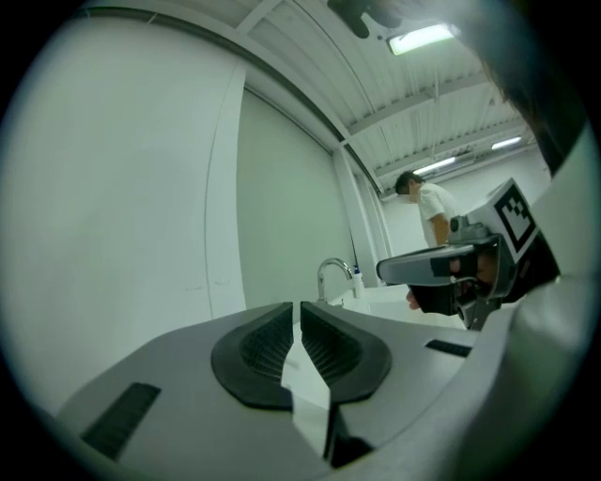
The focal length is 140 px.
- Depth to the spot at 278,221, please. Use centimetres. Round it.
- 75 centimetres
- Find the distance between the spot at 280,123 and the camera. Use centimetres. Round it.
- 104 centimetres
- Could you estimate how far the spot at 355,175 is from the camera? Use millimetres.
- 2492 millimetres
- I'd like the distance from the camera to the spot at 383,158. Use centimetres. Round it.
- 244 centimetres
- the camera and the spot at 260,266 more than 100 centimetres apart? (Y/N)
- N
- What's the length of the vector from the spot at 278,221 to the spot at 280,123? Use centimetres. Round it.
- 96 centimetres
